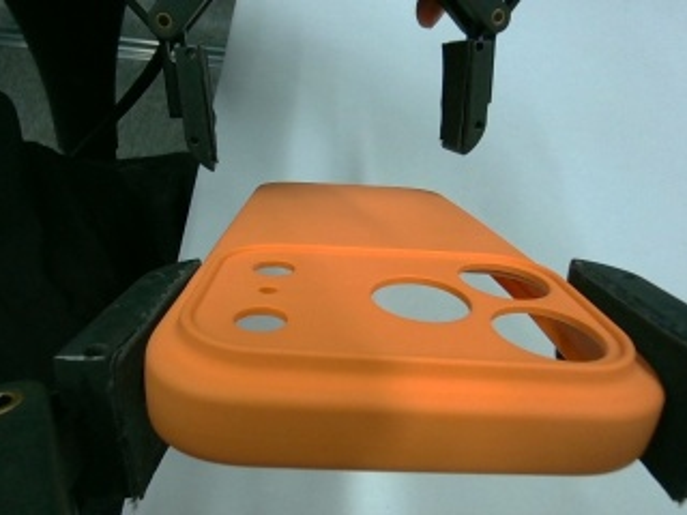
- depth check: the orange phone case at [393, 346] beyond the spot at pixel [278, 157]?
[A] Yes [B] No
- B
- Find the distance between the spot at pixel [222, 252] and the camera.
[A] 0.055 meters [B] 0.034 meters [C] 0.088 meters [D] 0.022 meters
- C
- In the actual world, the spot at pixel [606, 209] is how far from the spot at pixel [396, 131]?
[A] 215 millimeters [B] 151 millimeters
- B
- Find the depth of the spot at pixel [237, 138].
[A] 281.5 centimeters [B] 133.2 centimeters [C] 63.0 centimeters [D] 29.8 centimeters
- D
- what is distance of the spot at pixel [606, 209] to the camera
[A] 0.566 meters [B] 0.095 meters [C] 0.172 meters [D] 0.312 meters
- D
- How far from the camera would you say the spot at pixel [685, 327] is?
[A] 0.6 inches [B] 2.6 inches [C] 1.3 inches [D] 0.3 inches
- B
